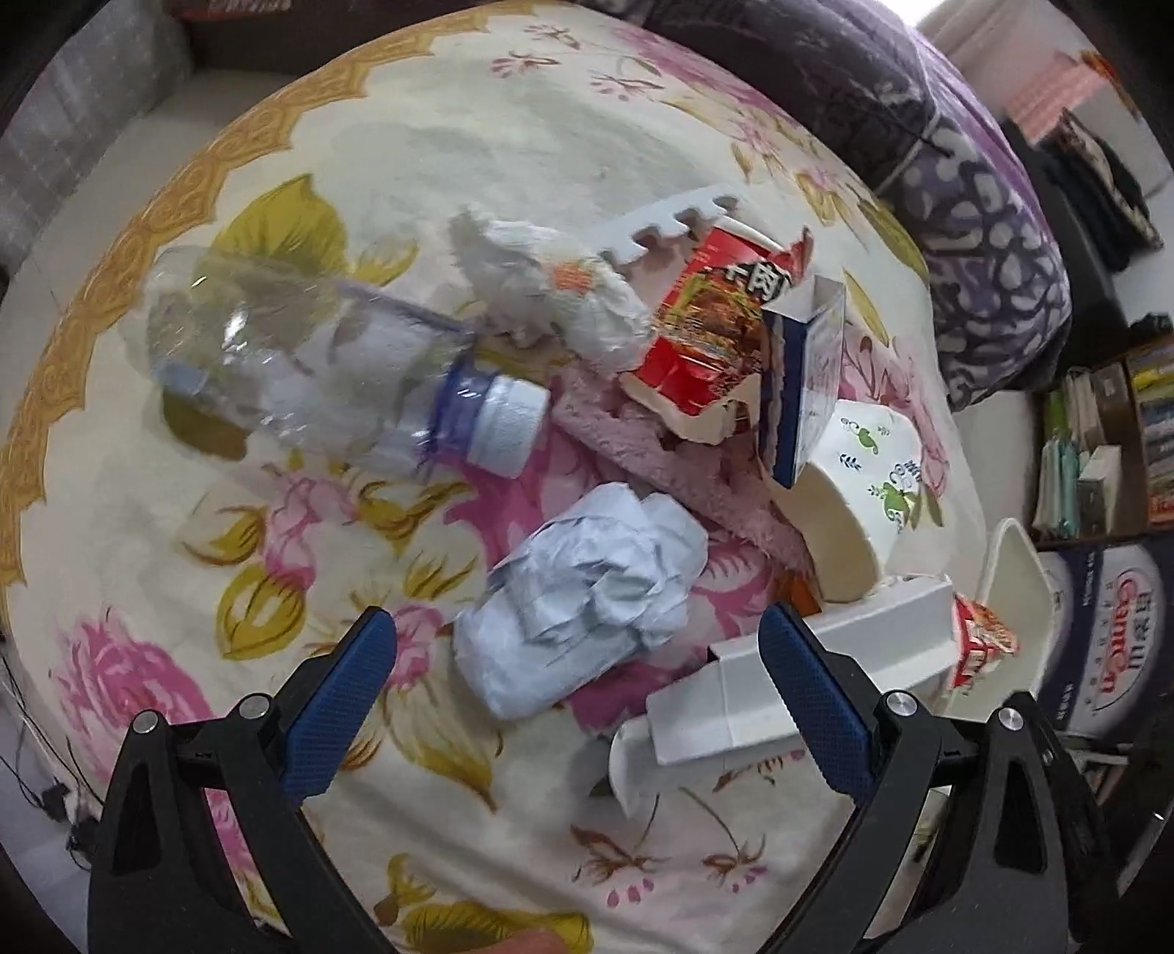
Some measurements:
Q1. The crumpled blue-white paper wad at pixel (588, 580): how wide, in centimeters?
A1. 5.0 cm

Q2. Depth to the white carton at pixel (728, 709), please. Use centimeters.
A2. 13.2 cm

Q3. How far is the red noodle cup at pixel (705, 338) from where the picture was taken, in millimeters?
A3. 147 mm

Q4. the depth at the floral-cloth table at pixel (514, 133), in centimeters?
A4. 18.8 cm

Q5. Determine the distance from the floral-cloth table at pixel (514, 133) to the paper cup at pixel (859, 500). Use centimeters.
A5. 24.6 cm

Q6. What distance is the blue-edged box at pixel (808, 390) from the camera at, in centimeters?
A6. 12.9 cm

